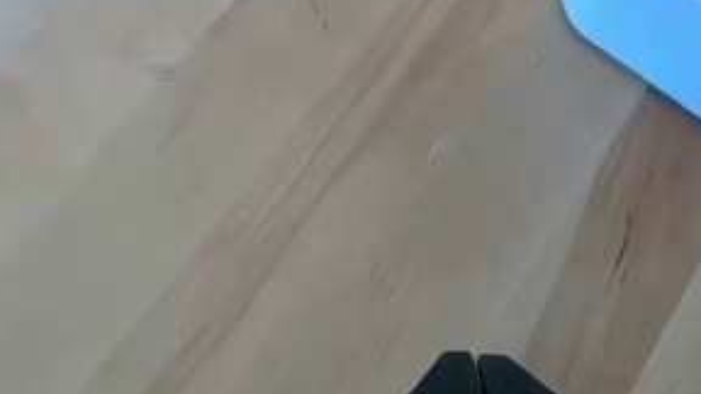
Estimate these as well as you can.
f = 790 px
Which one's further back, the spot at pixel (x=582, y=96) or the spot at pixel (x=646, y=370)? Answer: the spot at pixel (x=582, y=96)
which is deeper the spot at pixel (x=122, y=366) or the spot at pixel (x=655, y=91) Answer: the spot at pixel (x=655, y=91)
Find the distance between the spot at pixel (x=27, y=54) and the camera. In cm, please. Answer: 27.0 centimetres
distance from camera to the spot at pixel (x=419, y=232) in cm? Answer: 24.3 centimetres
